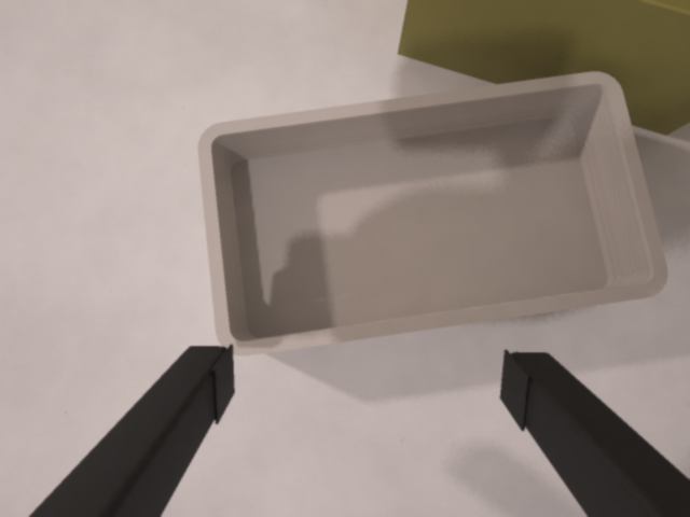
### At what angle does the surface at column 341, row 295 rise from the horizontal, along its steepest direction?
0 degrees

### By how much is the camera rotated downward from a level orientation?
82 degrees

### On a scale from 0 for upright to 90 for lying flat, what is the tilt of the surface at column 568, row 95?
0 degrees

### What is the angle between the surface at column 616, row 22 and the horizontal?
90 degrees

